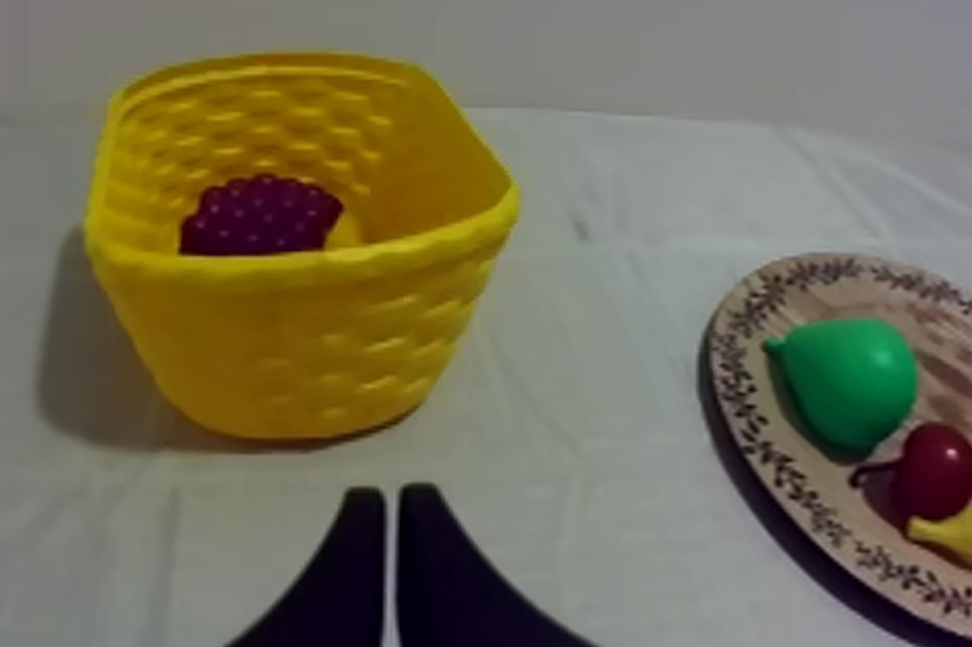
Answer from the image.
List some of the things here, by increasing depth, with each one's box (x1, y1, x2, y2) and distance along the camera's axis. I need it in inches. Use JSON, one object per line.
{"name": "yellow basket", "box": [84, 54, 519, 439], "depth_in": 12.9}
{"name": "green toy pear", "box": [764, 317, 918, 455], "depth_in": 14.0}
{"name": "purple toy grapes", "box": [179, 173, 342, 256], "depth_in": 17.5}

